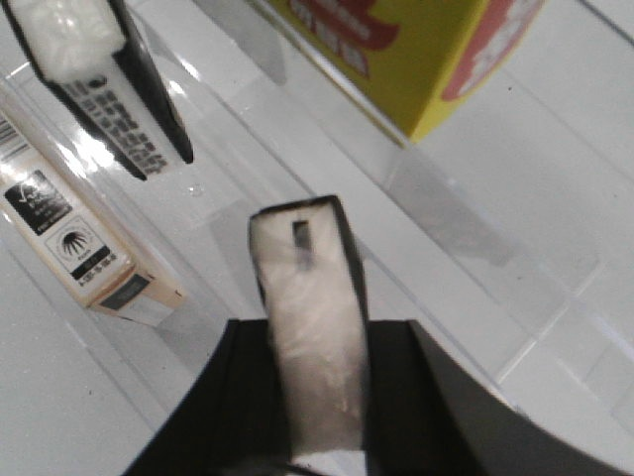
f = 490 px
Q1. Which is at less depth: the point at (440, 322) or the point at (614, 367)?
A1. The point at (614, 367) is closer.

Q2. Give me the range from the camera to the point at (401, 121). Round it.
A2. Maybe 13 cm.

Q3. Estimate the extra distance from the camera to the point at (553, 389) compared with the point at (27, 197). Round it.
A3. 8 cm more distance.

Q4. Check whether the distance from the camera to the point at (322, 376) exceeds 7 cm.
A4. Yes.

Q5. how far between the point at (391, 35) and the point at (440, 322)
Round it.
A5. About 19 cm.

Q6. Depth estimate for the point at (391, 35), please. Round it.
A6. I'd say 10 cm.

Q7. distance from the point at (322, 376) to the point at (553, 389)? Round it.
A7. Just about 21 cm.

